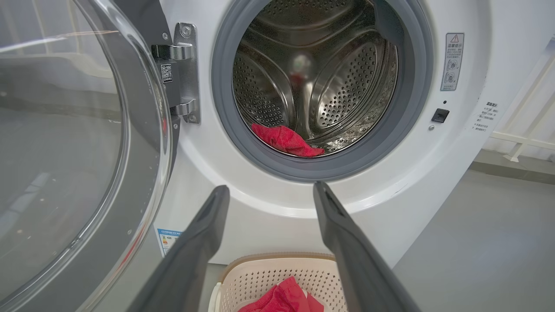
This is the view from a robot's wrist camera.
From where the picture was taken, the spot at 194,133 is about 34.0 centimetres away.
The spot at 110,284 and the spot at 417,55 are 42.7 centimetres apart.
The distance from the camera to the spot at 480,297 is 52.4 centimetres.
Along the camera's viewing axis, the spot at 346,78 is 60.3 centimetres out.
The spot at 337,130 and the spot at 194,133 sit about 43.9 centimetres from each other.
